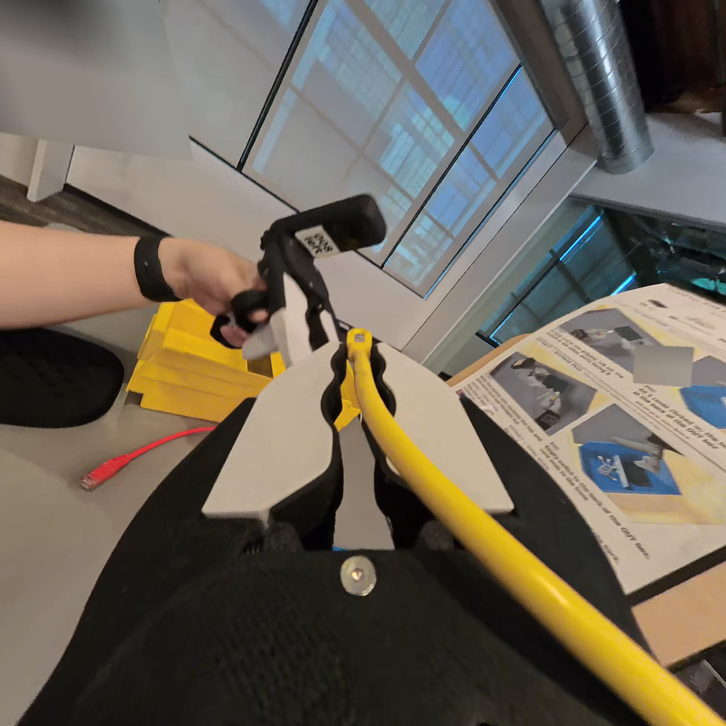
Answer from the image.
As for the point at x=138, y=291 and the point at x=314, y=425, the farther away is the point at x=138, y=291.
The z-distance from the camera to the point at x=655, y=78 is 2.58 m.
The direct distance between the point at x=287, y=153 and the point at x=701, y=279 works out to 4.47 m.
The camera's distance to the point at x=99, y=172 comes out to 2.11 m.
